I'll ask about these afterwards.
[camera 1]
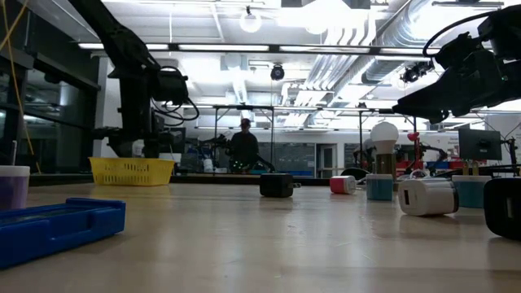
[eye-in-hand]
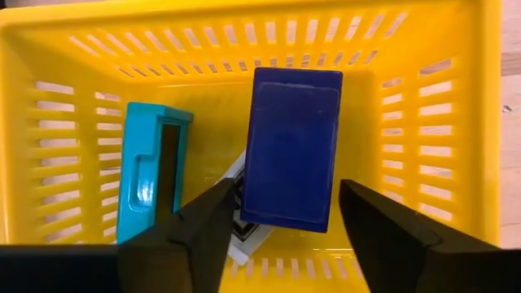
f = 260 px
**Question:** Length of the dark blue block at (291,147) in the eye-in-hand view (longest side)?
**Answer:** about 5.7 cm

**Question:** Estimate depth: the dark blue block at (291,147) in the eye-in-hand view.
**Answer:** about 9.4 cm

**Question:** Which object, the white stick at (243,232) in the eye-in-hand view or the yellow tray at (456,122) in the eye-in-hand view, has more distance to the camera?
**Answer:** the white stick

